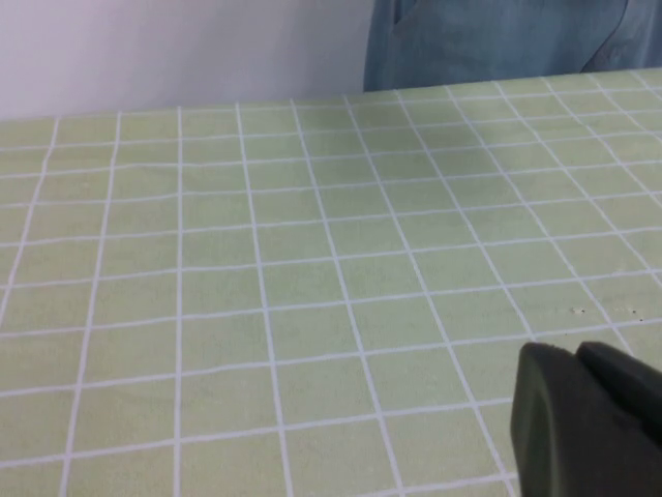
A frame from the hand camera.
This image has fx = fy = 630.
| distant one of point (439, 346), the jeans located at (497, 41) | the jeans located at (497, 41) |
| distance between the jeans located at (497, 41) and point (455, 265) | 36cm |
| depth to point (424, 389) | 33cm |
